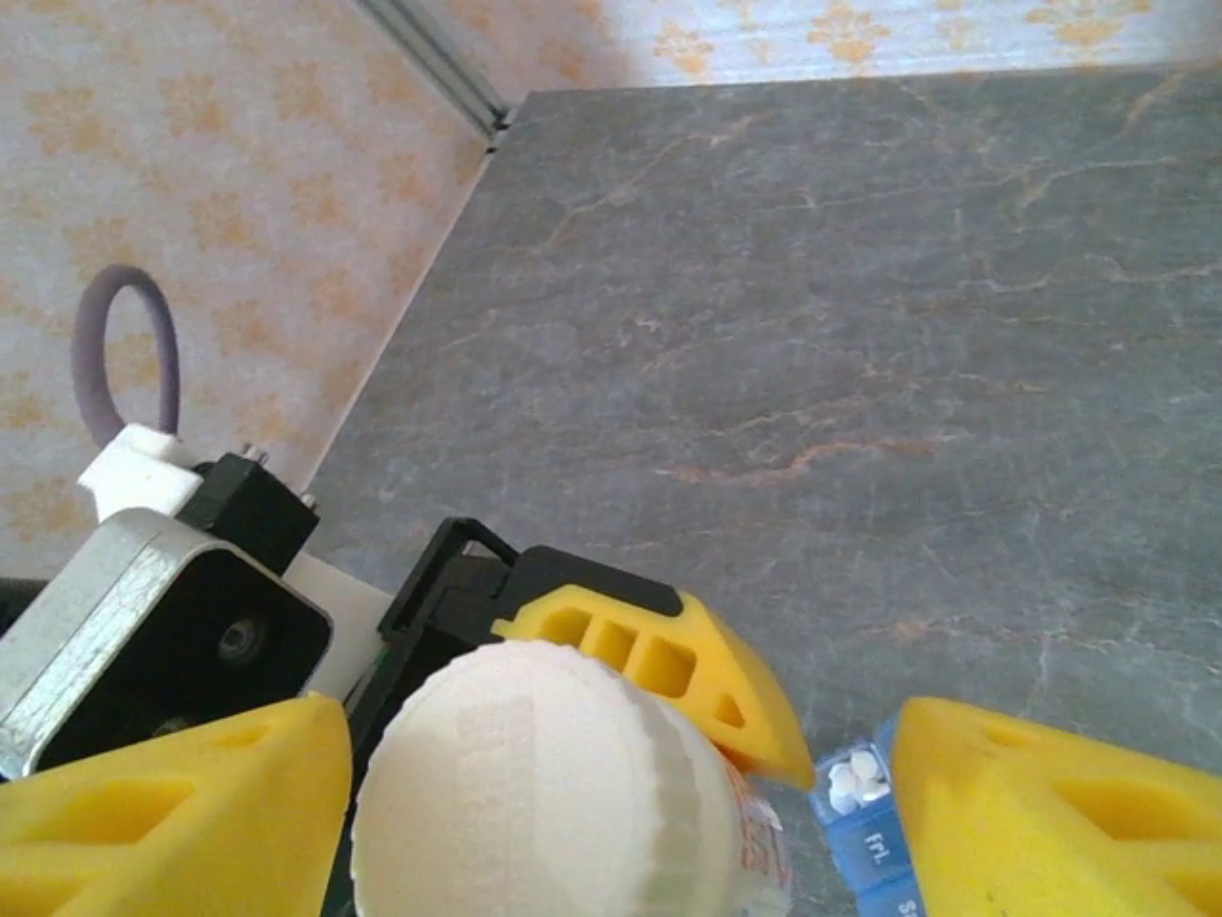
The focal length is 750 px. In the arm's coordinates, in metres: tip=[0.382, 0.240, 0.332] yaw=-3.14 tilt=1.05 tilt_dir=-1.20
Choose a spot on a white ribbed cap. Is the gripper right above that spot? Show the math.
White ribbed cap: at (527, 791)
Going straight down, the gripper lands at: (621, 733)
Error right in the image: about -0.005 m
Error up in the image: about -0.007 m
Image right, in the arm's axes = (cos(yaw), sin(yaw)) = (cos(-3.14), sin(-3.14)) = (-1.000, -0.002)
Image up, in the arm's axes = (-sin(yaw), cos(yaw)) = (0.002, -1.000)
Move = error right * image right + error up * image up = -0.005 * (-1.000, -0.002) + (-0.007) * (0.002, -1.000) = (0.005, 0.007) m
Target = tip + move = (0.382, 0.240) + (0.005, 0.007) = (0.387, 0.247) m
Distance to move = sqrt(0.005^2 + 0.007^2) = 0.009 m
Lined up (within 0.02 m)? 0.009 < 0.02, so yes
